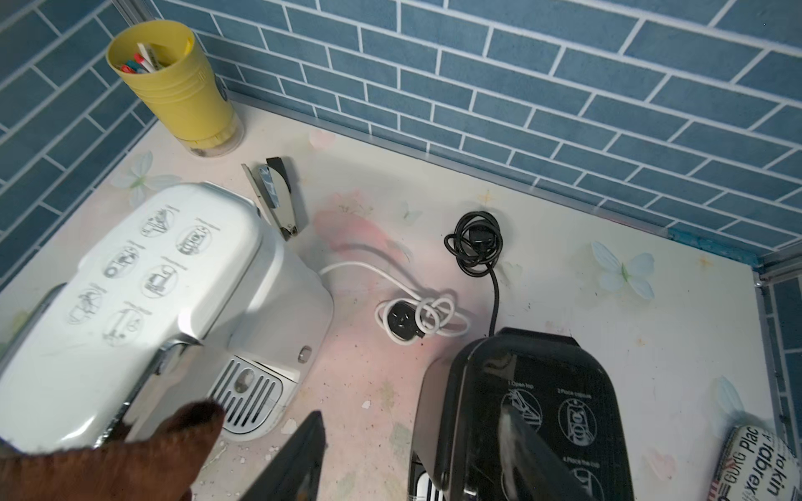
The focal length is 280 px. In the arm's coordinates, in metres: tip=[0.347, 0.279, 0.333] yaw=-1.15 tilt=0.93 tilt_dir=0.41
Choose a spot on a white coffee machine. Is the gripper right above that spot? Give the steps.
White coffee machine: at (190, 312)
Where the gripper would land: (401, 414)
Gap right in the image ~ -0.146 m
Gap up in the image ~ 0.056 m
Image right, in the arm's axes = (cos(yaw), sin(yaw)) = (cos(-1.15), sin(-1.15)) = (0.408, -0.913)
Image up, in the arm's axes = (-sin(yaw), cos(yaw)) = (0.913, 0.408)
Move = gap right * image right + gap up * image up = -0.146 * (0.408, -0.913) + 0.056 * (0.913, 0.408) = (-0.008, 0.156) m
Target = tip + move = (0.347, 0.279) + (-0.008, 0.156) = (0.339, 0.435) m
Length of the move = sqrt((-0.008)**2 + 0.156**2) = 0.156 m
Lined up (within 0.02 m)? 0.156 >= 0.02, so no
